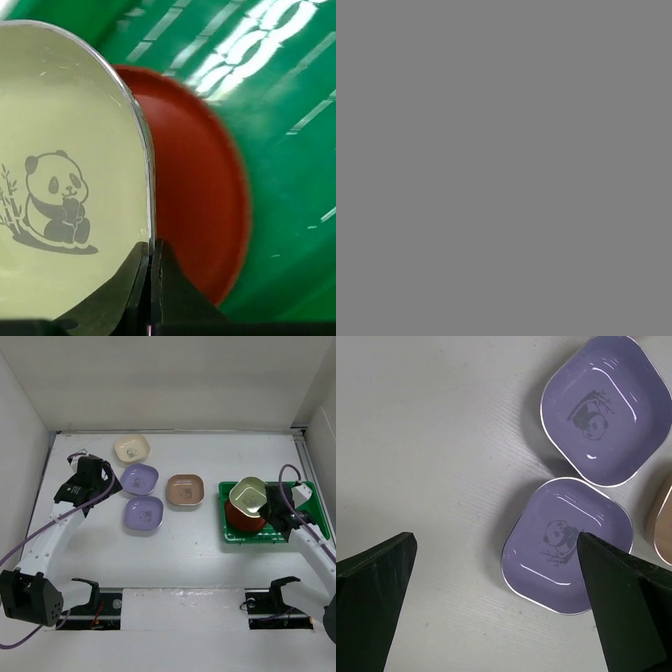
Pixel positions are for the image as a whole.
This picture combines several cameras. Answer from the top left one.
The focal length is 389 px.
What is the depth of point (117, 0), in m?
0.237
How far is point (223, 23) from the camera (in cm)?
23.0
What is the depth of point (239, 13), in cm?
22.6
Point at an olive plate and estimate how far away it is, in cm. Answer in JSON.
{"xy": [0, 158], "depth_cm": 17.2}
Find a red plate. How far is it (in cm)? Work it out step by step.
Position in the image: (201, 197)
Opposite edges: (169, 79), (226, 296)
Span in pixels = sqrt((226 - 169)^2 + (296 - 79)^2) = 224 px
Physical span ≈ 12.8 cm
Distance from the camera = focal length * physical span / span in pixels = 389 * 12.8 / 224 = 22.2 cm
